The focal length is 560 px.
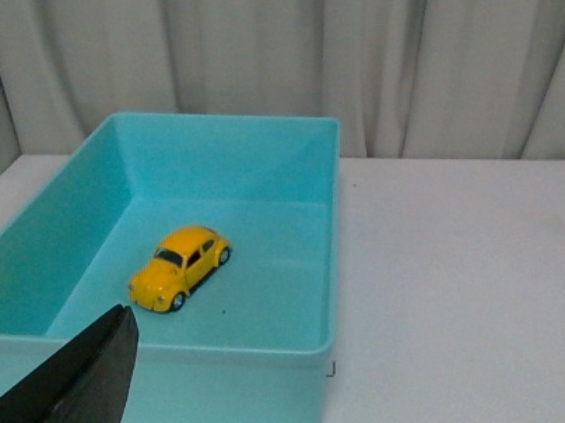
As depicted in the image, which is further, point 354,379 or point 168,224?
point 168,224

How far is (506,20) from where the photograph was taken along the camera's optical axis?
56.9 cm

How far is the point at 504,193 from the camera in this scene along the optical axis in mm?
653

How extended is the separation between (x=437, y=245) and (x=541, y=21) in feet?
0.878

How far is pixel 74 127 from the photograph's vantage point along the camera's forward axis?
66.5 centimetres

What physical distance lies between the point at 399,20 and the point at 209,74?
0.711 feet

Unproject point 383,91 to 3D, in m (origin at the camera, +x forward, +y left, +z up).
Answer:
(0.620, -0.114, 0.135)

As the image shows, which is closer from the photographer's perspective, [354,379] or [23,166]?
[354,379]

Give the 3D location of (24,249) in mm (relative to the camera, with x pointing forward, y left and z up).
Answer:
(424, 193, -28)

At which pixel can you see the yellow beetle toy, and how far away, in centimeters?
[178,265], 45.7 centimeters

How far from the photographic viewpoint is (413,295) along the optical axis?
0.494 meters

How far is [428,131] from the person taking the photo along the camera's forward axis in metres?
0.648

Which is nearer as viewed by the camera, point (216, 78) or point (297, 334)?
point (297, 334)

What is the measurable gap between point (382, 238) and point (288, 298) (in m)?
0.140

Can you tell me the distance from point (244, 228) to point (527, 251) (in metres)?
0.287

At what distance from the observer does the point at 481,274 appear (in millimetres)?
520

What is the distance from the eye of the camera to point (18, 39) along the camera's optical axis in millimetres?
599

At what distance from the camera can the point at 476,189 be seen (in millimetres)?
663
